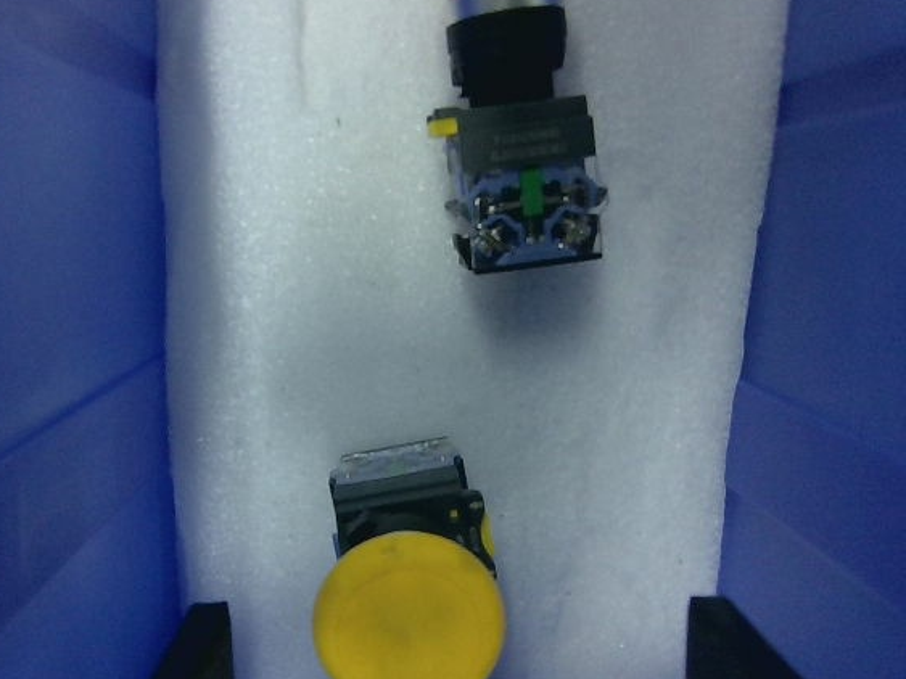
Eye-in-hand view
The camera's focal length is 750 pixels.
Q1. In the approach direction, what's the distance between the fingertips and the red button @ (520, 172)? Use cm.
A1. 3.0cm

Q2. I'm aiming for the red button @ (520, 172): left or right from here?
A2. right

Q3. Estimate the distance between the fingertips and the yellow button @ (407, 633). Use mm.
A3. 18mm

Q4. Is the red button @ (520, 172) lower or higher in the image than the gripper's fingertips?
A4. higher

